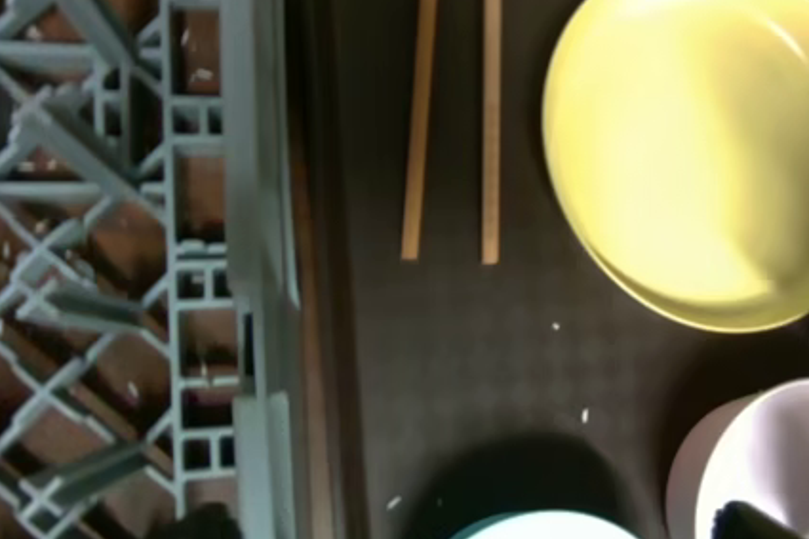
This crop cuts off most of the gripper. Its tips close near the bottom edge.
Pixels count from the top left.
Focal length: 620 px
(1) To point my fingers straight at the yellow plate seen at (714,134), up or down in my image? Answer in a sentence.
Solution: Head up to aim at the yellow plate seen at (714,134).
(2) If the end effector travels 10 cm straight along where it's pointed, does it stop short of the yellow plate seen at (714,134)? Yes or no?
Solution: Yes.
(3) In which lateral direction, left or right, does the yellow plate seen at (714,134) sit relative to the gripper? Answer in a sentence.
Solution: I'd say right.
